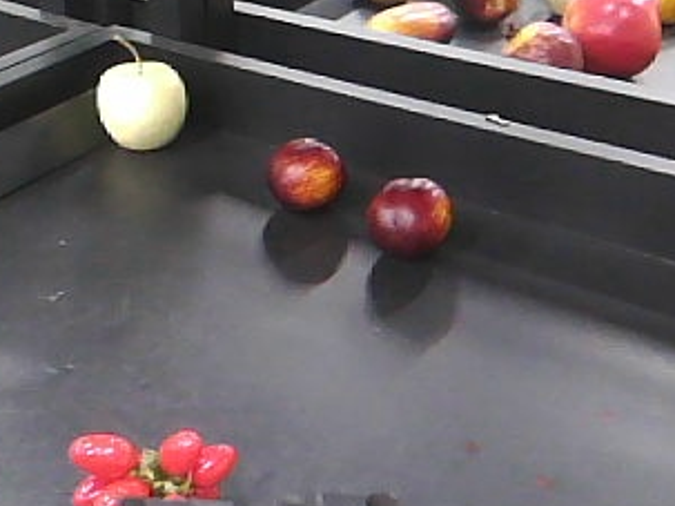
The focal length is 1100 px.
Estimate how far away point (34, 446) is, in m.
0.658
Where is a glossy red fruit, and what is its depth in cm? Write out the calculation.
Pixel: (105, 455)
Endpoints: (72, 444), (136, 465)
Size in the image = √((136 − 72)² + (465 − 444)²) = 67 px
Real size ≈ 3.7 cm
Distance = focal length × real size ÷ size in the image = 1100 × 3.7 ÷ 67 = 60.7 cm
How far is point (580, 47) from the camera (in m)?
1.019
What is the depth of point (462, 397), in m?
0.692
